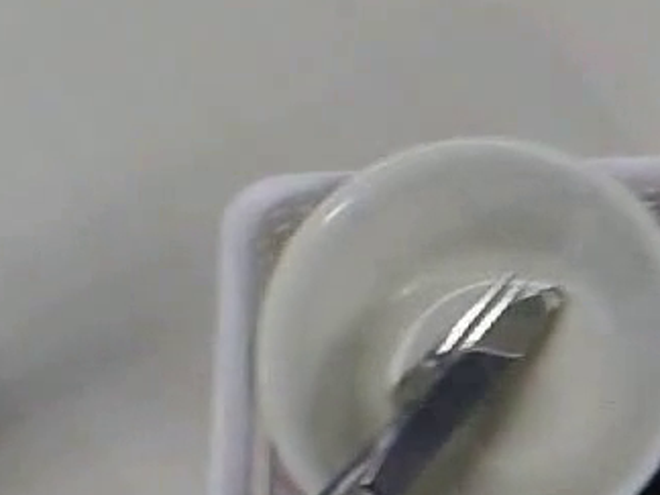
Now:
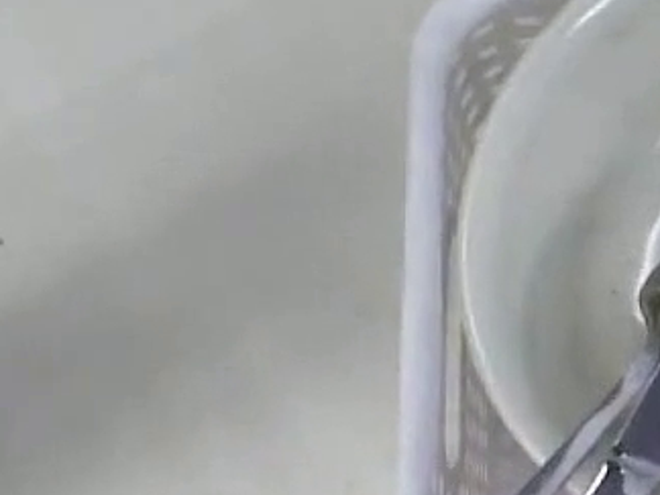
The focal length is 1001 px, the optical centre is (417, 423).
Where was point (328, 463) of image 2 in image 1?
out of view
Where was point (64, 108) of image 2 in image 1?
out of view
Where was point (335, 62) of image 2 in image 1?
[188, 234]
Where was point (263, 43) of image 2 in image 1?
[132, 219]
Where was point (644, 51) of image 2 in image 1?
[388, 230]
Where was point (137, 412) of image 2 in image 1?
out of view
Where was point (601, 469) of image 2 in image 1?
out of view
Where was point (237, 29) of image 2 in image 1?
[112, 208]
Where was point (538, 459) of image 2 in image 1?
out of view
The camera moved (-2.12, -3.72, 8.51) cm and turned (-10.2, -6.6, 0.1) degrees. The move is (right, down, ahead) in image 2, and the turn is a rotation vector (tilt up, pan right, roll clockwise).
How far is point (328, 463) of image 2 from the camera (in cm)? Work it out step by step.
In image 1: out of view, so can't triangulate
Depth ~ 28.6 cm
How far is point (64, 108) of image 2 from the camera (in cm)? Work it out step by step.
In image 1: out of view, so can't triangulate
Depth ~ 32.8 cm
